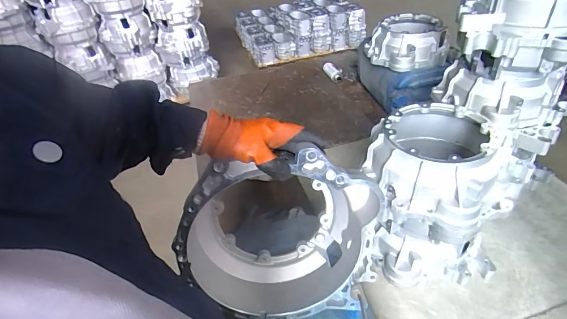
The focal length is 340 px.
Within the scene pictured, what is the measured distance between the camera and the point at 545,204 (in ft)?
3.446

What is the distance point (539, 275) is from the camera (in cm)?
88.5

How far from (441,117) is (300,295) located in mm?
588

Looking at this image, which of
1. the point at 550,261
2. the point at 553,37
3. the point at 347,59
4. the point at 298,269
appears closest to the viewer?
the point at 298,269

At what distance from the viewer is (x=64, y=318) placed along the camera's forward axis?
13.6 centimetres

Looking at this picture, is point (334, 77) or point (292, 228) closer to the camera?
point (292, 228)

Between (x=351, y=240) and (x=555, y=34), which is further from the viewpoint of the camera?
(x=555, y=34)

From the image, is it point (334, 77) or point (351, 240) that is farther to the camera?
point (334, 77)

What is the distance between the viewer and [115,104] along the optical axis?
1.322ft

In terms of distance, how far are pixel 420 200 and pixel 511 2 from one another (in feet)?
1.709

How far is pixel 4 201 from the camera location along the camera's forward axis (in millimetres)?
156

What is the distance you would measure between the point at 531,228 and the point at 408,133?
0.443 meters

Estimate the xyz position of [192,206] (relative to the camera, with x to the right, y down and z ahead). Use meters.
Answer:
(-0.138, 0.071, 0.524)

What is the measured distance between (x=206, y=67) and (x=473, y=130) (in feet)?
6.493

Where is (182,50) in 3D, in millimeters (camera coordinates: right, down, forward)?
(-684, -738, 2329)

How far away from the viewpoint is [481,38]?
34.43 inches

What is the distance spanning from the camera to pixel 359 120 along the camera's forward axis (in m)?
1.504

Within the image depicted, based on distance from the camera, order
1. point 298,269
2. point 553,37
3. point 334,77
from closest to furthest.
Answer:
point 298,269 < point 553,37 < point 334,77

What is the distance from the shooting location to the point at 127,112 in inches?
15.99

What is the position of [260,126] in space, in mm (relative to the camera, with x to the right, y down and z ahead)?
(-32, -46, 483)

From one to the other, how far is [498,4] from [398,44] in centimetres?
52.6

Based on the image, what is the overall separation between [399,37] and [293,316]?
111.5 centimetres

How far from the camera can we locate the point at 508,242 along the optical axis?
96.2 cm
